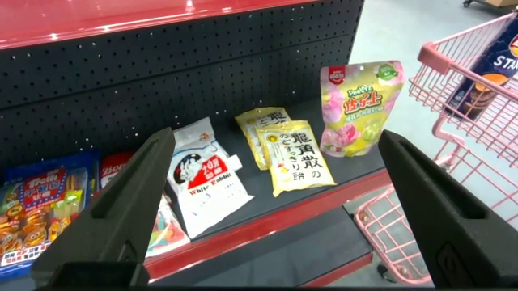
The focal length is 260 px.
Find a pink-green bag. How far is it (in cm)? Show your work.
Location: (361, 109)
Edge pixels: (362, 63), (362, 154)
Size in the image = 154 - 63 = 91 px
True size ≈ 20.0 cm
Depth = focal length × true size / size in the image = 260 × 20.0 / 91 = 57.1 cm
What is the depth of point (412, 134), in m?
1.391
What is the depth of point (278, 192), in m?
0.522
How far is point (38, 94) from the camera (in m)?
0.474
